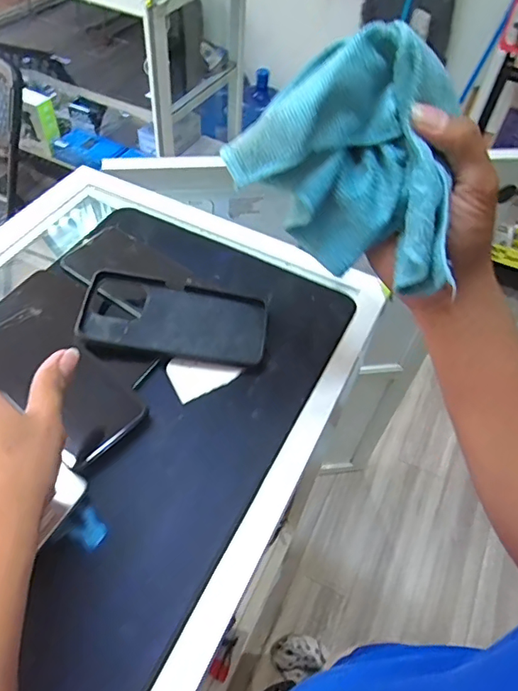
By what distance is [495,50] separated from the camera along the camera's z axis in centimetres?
169.1

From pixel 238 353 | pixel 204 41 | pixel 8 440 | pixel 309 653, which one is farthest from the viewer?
pixel 204 41

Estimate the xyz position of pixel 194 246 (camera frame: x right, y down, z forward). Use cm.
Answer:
(-7.0, -10.9, 54.7)

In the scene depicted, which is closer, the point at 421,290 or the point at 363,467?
the point at 421,290

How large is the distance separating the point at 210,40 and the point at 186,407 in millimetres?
2489

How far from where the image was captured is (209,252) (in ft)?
1.779

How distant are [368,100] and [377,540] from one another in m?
1.334

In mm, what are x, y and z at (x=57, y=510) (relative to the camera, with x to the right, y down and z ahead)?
(-139, 113, 343)

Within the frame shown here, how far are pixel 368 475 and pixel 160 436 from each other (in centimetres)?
117.9

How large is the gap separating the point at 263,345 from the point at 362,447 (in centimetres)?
109.6

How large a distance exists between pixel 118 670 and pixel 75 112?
5.395 ft

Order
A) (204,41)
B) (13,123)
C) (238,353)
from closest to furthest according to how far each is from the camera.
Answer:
1. (238,353)
2. (13,123)
3. (204,41)

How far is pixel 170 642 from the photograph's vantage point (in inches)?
12.70

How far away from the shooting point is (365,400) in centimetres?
140.5

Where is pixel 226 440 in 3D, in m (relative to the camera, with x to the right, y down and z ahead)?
(-0.026, 0.077, 0.407)

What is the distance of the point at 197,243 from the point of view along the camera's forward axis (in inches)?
21.61

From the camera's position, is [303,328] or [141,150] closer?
[303,328]

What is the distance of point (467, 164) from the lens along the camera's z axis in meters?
0.301

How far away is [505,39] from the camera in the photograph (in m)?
1.623

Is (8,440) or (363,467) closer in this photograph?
(8,440)

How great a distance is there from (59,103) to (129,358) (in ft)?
4.979

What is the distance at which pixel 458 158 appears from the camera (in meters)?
0.301

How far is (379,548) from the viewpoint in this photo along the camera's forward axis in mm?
1404
